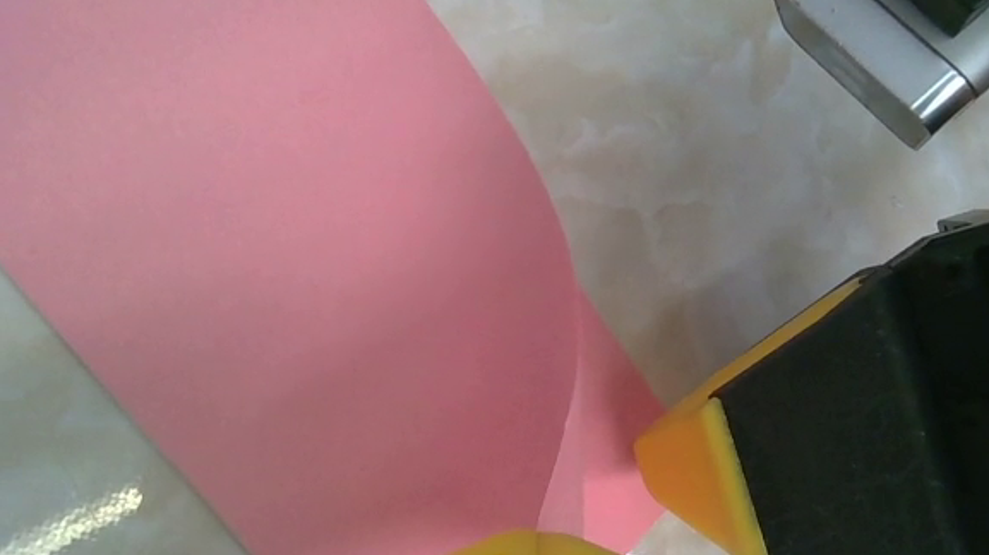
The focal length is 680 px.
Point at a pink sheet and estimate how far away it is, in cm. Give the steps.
Position in the image: (275, 211)
Edges: (98, 378), (489, 97)
Size in pixels = √((489 - 98)² + (378 - 97)²) = 481 px
True size ≈ 10.6 cm
Distance = focal length · true size / size in pixels = 680 · 10.6 / 481 = 15.0 cm
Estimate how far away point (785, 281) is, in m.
0.202
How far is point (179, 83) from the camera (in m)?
0.139
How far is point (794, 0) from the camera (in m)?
0.104
